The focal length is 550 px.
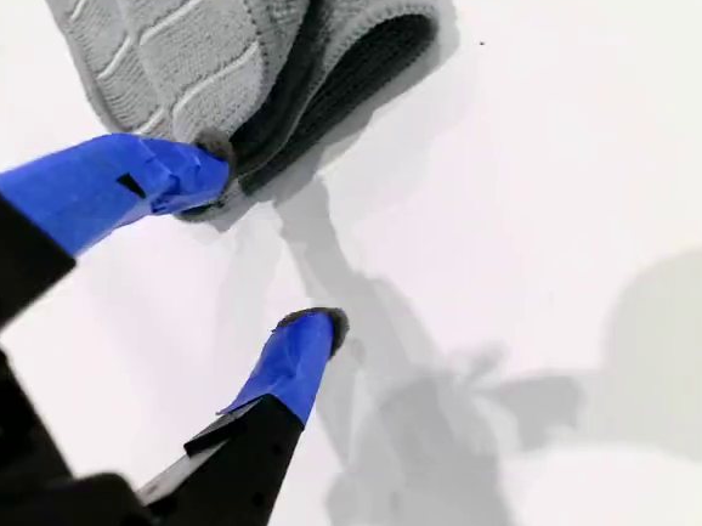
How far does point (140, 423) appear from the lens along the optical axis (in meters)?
0.229

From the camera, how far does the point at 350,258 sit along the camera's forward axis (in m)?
0.166

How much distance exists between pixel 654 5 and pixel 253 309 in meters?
0.143

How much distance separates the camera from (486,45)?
143 millimetres

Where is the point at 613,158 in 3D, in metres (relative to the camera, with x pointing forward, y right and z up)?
(0.127, 0.061, 0.024)

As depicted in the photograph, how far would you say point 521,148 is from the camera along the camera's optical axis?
138mm

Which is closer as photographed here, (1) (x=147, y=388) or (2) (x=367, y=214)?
(2) (x=367, y=214)

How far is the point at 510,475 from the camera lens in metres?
0.145

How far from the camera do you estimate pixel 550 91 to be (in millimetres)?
135

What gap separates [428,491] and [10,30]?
0.275 m

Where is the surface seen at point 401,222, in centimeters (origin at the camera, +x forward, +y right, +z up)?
(15.6, 1.4, 1.1)

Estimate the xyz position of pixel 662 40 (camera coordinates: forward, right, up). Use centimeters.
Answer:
(12.2, 7.0, 5.0)

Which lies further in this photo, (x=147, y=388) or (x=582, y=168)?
(x=147, y=388)

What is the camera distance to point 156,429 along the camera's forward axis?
223 millimetres

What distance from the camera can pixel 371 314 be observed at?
0.164 m

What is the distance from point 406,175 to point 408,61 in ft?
0.102

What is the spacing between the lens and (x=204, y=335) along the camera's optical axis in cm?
20.3

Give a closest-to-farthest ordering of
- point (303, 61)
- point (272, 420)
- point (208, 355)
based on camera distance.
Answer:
1. point (272, 420)
2. point (303, 61)
3. point (208, 355)

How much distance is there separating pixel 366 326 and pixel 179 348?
85 millimetres

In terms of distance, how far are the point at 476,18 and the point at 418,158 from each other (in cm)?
3.9

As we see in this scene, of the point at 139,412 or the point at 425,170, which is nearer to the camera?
the point at 425,170

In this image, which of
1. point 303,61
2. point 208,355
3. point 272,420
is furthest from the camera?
point 208,355
